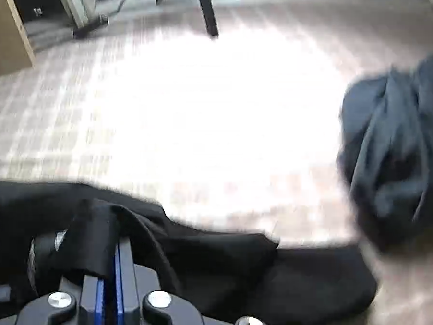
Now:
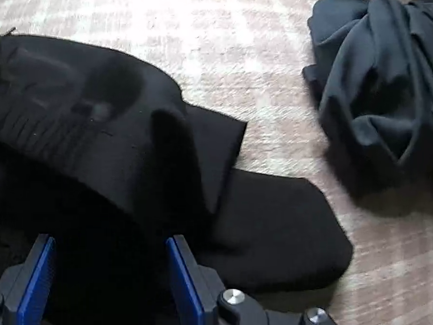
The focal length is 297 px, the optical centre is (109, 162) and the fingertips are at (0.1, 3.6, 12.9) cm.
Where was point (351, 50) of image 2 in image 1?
[373, 137]
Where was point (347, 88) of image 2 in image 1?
[370, 169]
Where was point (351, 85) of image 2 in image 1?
[372, 167]
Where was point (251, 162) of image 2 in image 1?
[301, 236]
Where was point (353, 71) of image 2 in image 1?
[375, 154]
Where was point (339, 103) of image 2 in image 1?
[364, 185]
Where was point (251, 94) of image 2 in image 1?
[298, 181]
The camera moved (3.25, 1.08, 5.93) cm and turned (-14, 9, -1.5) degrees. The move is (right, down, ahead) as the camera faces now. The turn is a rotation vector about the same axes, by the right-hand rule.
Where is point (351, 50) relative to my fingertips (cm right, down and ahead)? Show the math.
Match in image 1: (373, 137)
Lens distortion: too large to triangulate
Estimated depth ≈ 12.8 cm
Right of the camera ≈ 15.1 cm
Down from the camera ≈ -7.0 cm
From the fingertips = (right, down, depth) - fingertips = (15.1, -7.0, 12.8) - (0.1, 3.6, 12.9) = (15.0, -10.6, -0.1) cm
Between the fingers? no
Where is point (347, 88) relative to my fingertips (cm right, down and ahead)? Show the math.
Match in image 1: (370, 169)
Lens distortion: too large to triangulate
Estimated depth ≈ 13.3 cm
Right of the camera ≈ 14.5 cm
Down from the camera ≈ -4.5 cm
From the fingertips = (right, down, depth) - fingertips = (14.5, -4.5, 13.3) - (0.1, 3.6, 12.9) = (14.4, -8.1, 0.4) cm
Between the fingers? no
